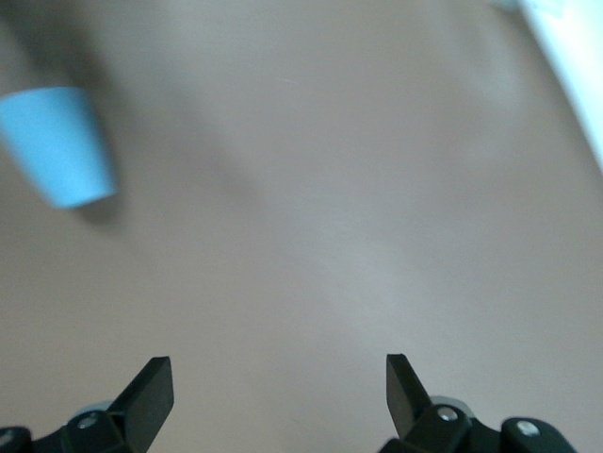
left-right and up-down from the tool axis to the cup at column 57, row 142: Left: 22 centimetres, up: 12 centimetres
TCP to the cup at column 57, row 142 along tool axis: 20 centimetres
